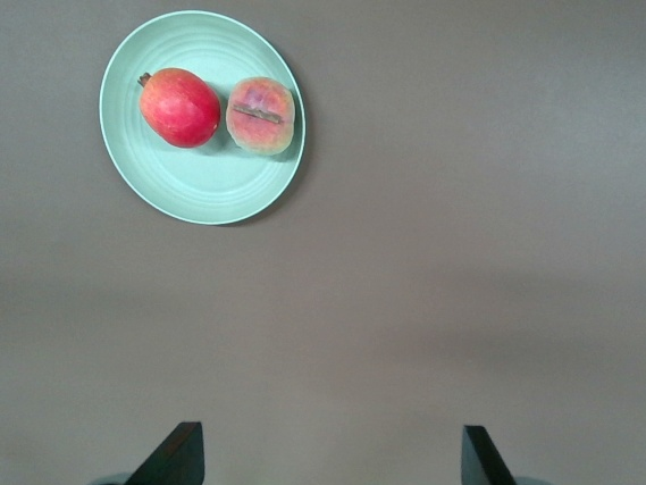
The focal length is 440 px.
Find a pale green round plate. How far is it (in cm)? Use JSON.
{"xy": [212, 182], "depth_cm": 52.6}
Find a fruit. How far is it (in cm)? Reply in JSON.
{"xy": [179, 107], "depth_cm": 43.9}
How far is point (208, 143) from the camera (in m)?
0.515
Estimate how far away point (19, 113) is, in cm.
50.3
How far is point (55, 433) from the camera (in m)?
0.615
